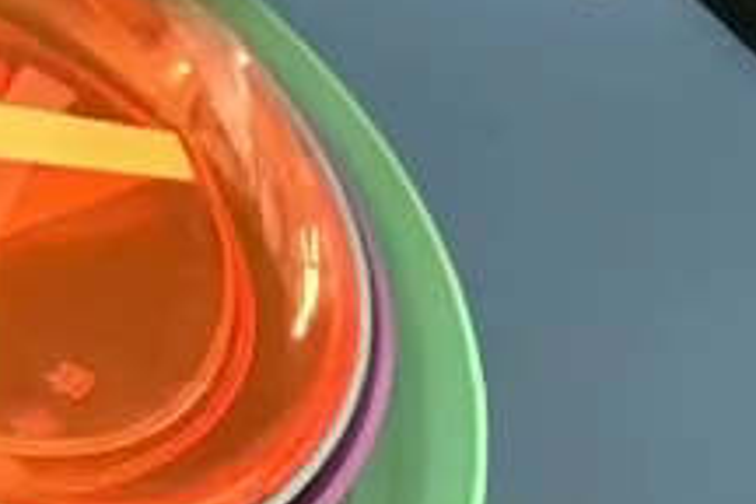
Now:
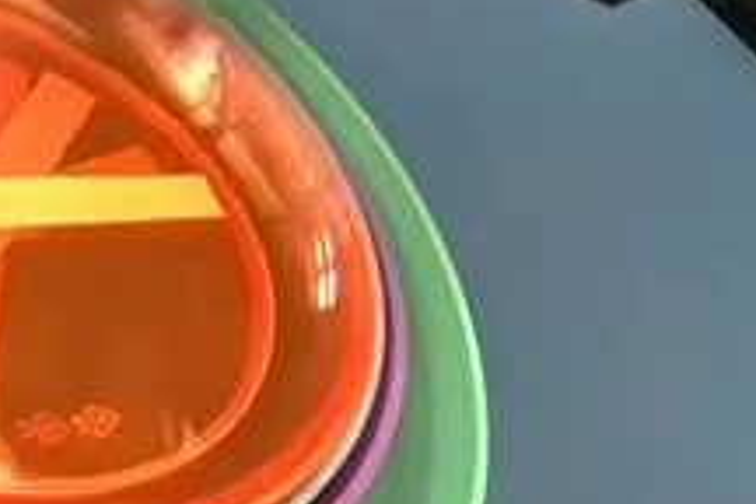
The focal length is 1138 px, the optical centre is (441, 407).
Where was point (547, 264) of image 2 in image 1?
[546, 262]
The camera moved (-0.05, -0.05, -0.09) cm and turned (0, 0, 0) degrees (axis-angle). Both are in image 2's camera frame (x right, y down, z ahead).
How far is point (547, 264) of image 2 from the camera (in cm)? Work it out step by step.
In image 1: (546, 262)
Lens distortion: small
Without the rotation = (546, 262) rotated by (0, 0, 0) degrees = (546, 262)
Shift in y = 262 - 264 = -2 px, too small to triangulate
Depth by eye ≈ 36.0 cm
